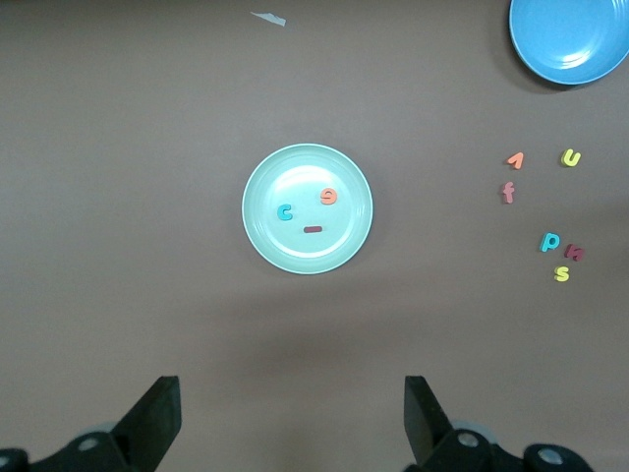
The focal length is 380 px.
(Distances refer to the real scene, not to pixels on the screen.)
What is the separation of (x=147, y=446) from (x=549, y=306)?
2.205 feet

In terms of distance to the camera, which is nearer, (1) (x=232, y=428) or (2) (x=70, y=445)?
(2) (x=70, y=445)

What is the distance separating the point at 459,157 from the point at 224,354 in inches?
19.36

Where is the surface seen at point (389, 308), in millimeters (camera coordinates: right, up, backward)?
(117, -111, -620)

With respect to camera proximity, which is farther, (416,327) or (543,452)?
(416,327)

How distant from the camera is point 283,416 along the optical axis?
633 millimetres

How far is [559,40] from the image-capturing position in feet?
1.918

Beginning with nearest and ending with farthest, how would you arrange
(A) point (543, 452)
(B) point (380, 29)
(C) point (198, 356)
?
(A) point (543, 452)
(B) point (380, 29)
(C) point (198, 356)

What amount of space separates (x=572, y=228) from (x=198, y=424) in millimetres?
696

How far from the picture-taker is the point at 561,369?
639 millimetres

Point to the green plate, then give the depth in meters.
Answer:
(346,246), 0.593 meters

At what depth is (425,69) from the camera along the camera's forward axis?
584 mm

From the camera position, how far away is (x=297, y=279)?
611 millimetres

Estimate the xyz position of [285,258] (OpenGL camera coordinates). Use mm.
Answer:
(-50, -28, -594)

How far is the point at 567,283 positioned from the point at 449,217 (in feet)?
0.753

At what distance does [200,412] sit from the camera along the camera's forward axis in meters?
0.628

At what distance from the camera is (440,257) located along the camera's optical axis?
0.614 meters

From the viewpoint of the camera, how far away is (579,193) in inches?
24.01
